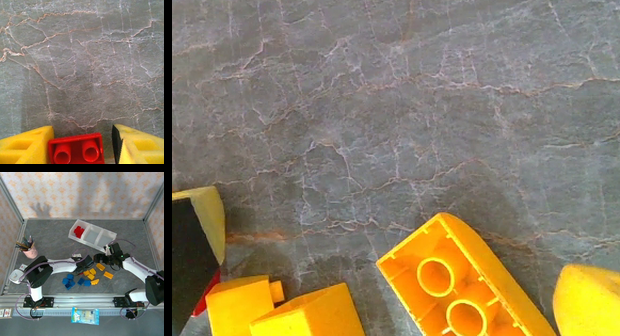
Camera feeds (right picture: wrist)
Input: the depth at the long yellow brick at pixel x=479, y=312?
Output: about 13.2 centimetres
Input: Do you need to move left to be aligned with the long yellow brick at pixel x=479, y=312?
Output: no
